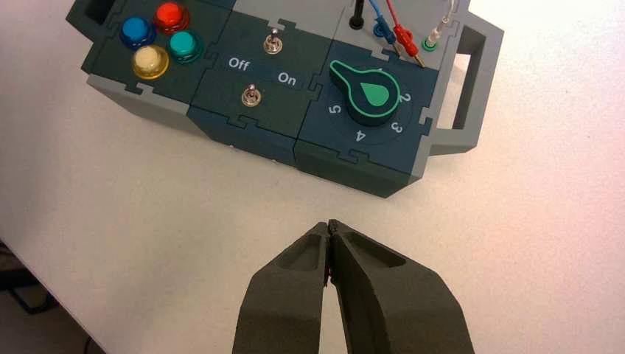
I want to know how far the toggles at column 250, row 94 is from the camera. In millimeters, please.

Around 274 millimeters

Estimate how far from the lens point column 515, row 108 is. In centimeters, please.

Around 33.0 centimeters

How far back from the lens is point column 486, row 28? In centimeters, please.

Around 28.8 centimeters

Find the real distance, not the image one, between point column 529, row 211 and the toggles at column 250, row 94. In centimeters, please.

Around 29.3 centimeters

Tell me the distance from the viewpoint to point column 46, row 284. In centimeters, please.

Around 30.8 centimeters

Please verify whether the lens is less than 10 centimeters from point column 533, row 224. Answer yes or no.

No

